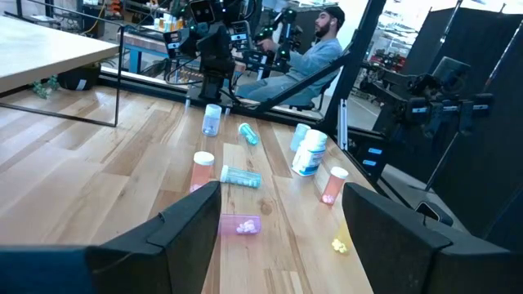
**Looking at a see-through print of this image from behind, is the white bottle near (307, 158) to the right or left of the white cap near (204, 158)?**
left

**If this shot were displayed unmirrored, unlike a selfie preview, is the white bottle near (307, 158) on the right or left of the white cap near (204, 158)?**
right

